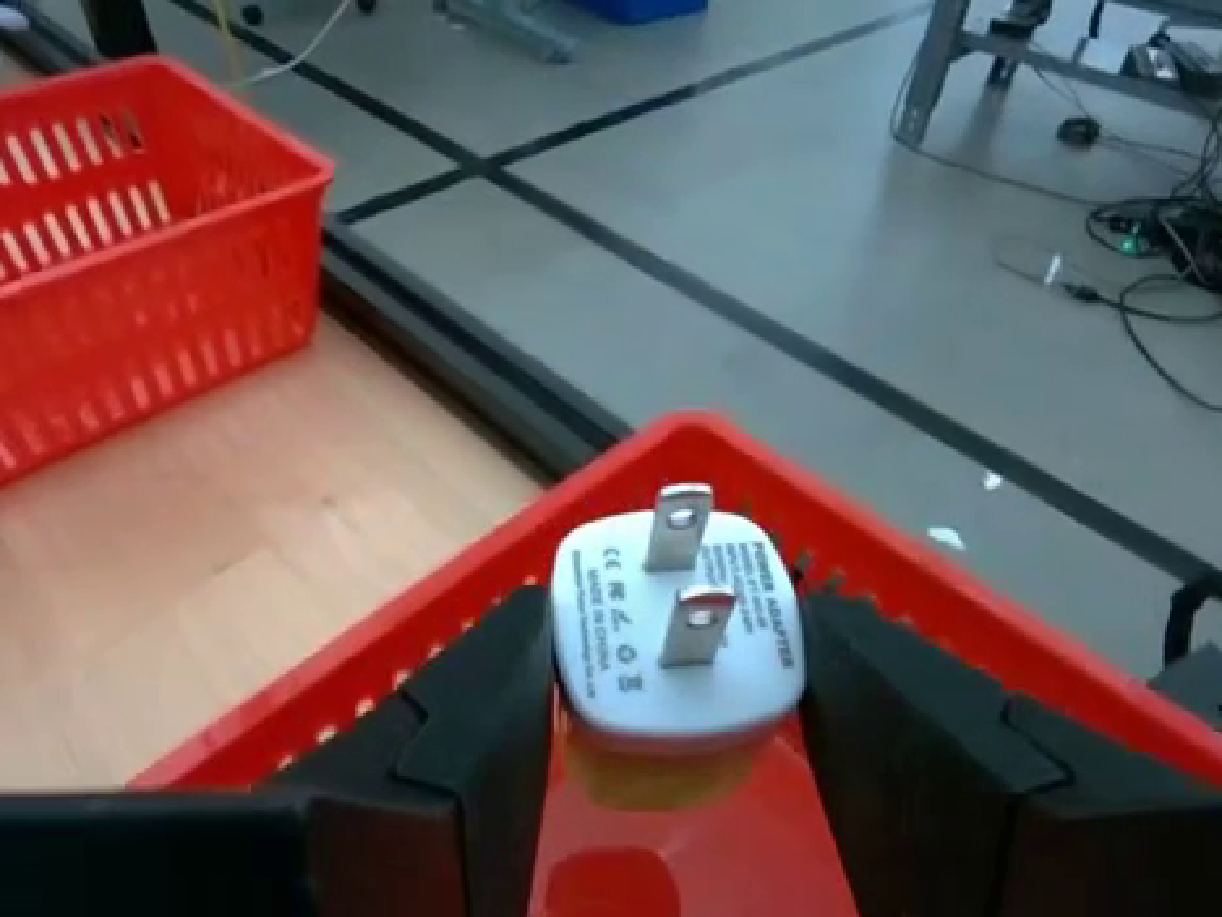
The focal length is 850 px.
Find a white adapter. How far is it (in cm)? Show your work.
Position in the image: (674, 602)
Endpoints: (656, 506), (698, 754)
Size in the image = √((698 − 656)² + (754 − 506)²) = 252 px
Actual size ≈ 2.8 cm
Distance from the camera = focal length × actual size / size in the image = 850 × 2.8 / 252 = 9.4 cm
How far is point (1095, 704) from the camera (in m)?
0.124
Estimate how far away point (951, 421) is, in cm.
161.8
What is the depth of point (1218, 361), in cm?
179.9
